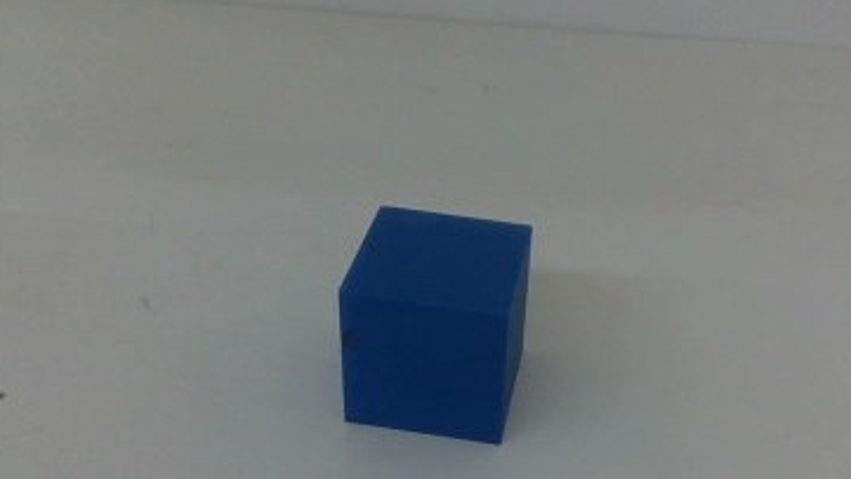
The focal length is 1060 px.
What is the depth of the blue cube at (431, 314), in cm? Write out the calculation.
Physical size ≈ 6.8 cm
Edge pixels: (416, 430), (445, 215)
Apparent size = √((445 − 416)² + (430 − 215)²) = 217 px
Distance = focal length × physical size ÷ apparent size = 1060 × 6.8 ÷ 217 = 33.2 cm
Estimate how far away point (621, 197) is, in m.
0.458
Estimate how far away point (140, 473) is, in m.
0.308
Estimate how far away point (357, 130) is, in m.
0.500
